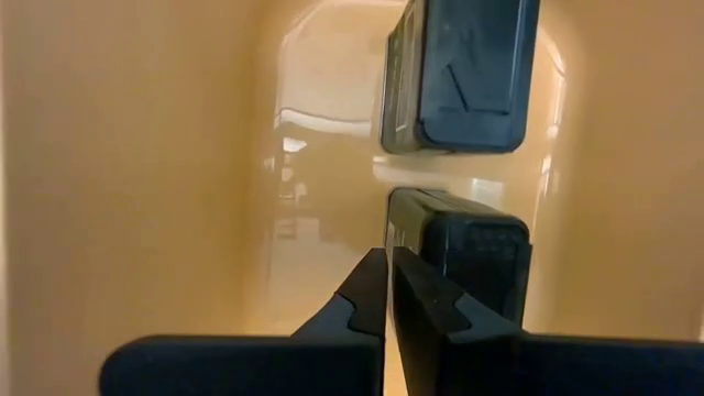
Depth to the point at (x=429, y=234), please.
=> Its depth is about 0.101m.
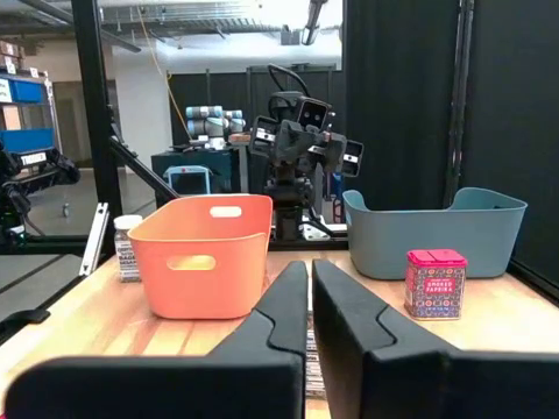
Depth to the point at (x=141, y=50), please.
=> Its depth is about 4.655m.
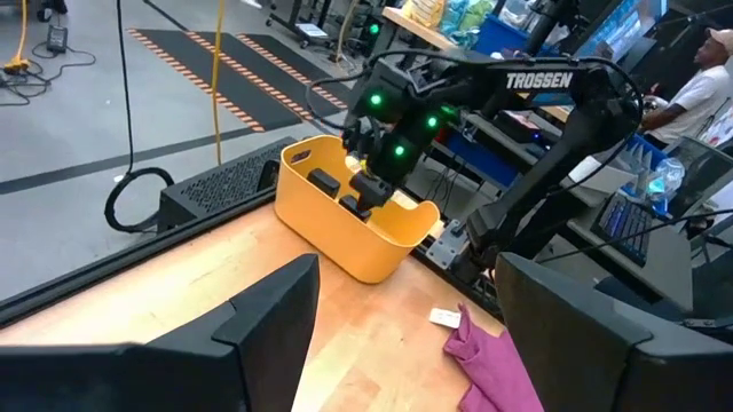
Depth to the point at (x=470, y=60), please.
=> Its depth is about 0.467m.
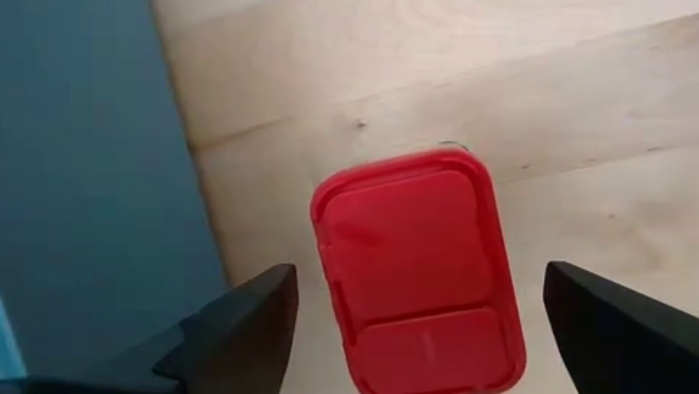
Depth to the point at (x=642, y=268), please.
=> Its depth is about 0.187m.
